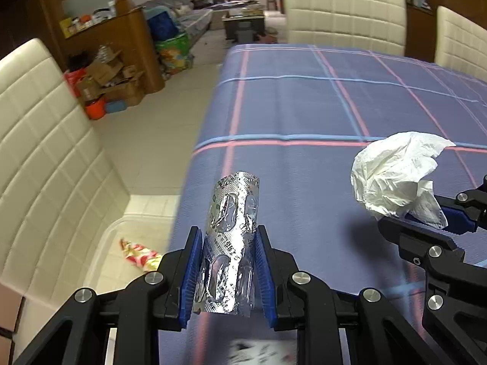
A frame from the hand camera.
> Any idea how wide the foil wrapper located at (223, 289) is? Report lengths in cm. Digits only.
2.3
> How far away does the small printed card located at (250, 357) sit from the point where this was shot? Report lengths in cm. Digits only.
11.6
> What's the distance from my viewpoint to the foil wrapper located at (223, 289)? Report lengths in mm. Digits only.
90
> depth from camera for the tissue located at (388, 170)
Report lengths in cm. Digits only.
11.5
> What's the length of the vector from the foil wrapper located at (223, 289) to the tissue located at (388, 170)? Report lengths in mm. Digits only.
112
